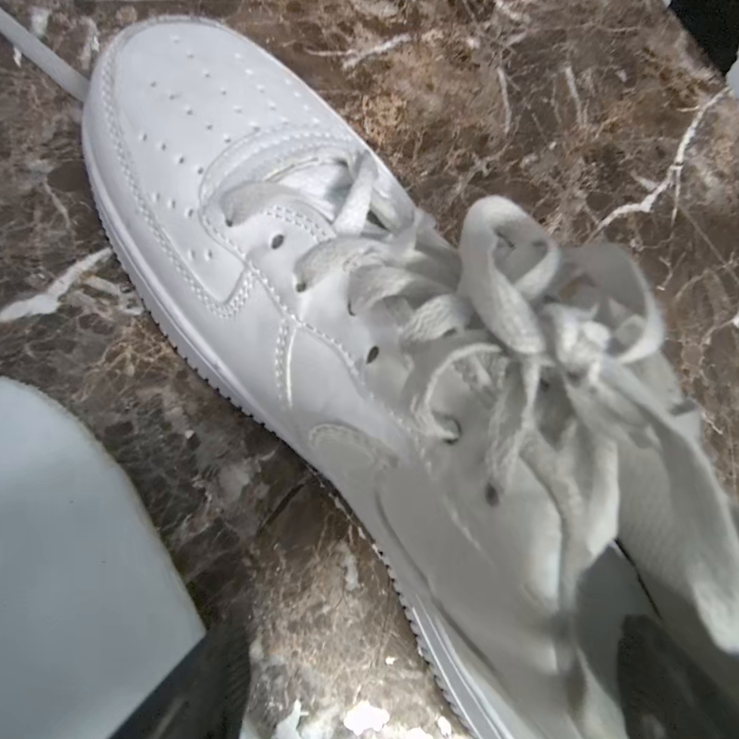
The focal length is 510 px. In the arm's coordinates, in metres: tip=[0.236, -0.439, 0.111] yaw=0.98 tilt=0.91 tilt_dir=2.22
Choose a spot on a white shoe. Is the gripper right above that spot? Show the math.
White shoe: pixel (395, 363)
Where the gripper would land: (320, 607)
Gap right in the picture ≈ -0.001 m
Gap up in the picture ≈ 0.057 m
Picture right, in the arm's axes = (cos(yaw), sin(yaw)) = (cos(0.98), sin(0.98)) = (0.557, 0.830)
Picture up, in the arm's axes = (-sin(yaw), cos(yaw)) = (-0.830, 0.557)
Move = gap right * picture right + gap up * picture up = -0.001 * (0.557, 0.830) + 0.057 * (-0.830, 0.557) = (-0.048, 0.031) m
Goal = tip + move = (0.236, -0.439) + (-0.048, 0.031) = (0.188, -0.408) m
Distance to move = sqrt((-0.048)^2 + 0.031^2) = 0.057 m
Lined up (within 0.02 m)? 0.057 >= 0.02, so no
